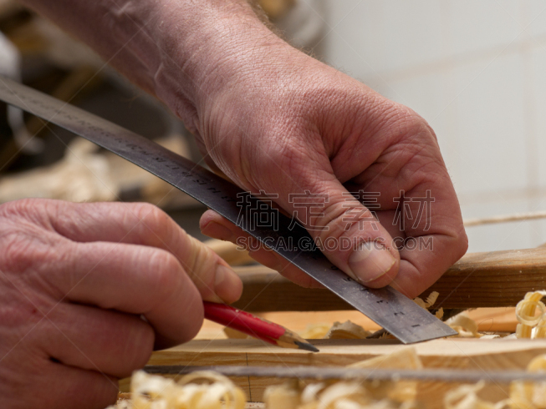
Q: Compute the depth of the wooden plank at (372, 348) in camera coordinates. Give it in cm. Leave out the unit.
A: 32.0
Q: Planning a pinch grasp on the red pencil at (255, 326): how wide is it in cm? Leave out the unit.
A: 0.8
